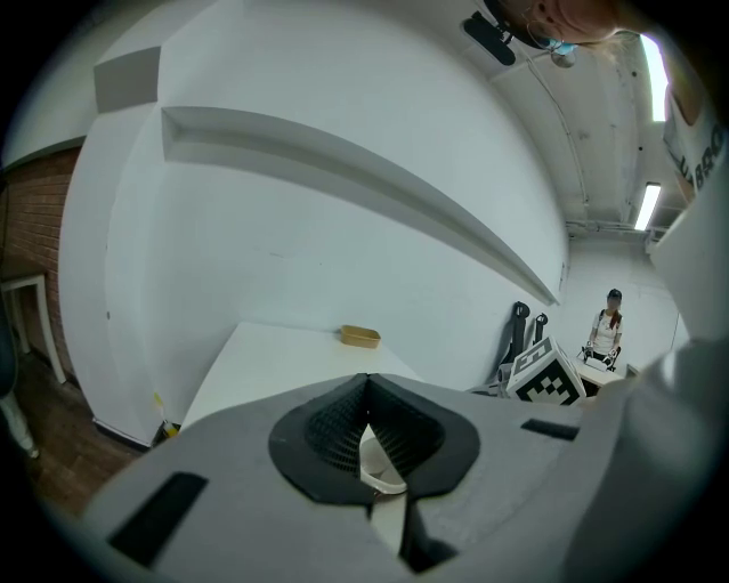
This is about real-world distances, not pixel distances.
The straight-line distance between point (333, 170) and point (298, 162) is 15 cm.
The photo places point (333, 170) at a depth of 64 cm.
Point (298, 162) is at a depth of 58 cm.
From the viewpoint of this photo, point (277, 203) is 59 cm away.
